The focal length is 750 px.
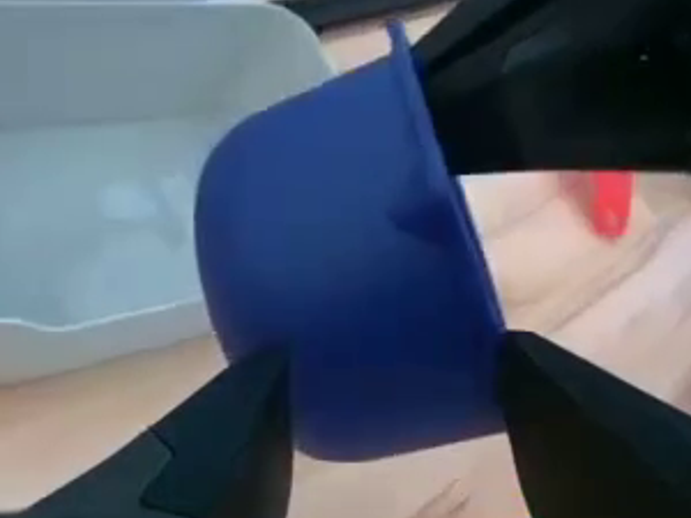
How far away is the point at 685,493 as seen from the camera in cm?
6.3

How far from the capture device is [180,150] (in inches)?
16.53

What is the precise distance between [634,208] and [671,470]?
57.2cm

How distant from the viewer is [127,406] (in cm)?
33.6

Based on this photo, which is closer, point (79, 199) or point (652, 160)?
point (652, 160)

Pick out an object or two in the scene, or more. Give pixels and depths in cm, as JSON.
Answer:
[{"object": "pale basket", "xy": [81, 196], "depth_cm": 38.0}]

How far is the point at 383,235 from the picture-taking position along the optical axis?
4.47 inches

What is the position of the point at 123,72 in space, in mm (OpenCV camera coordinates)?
(-111, -93, 368)

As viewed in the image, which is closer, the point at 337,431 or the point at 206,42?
the point at 337,431

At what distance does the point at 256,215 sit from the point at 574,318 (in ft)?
1.33

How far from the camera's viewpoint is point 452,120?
16.7 cm

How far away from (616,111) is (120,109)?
0.958 ft

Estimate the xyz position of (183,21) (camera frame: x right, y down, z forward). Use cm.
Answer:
(-7.9, -11.5, 35.6)

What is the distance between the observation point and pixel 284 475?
0.301 feet

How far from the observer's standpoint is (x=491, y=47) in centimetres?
17.0

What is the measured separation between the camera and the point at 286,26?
39.2 centimetres

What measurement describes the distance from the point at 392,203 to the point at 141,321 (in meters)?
0.21
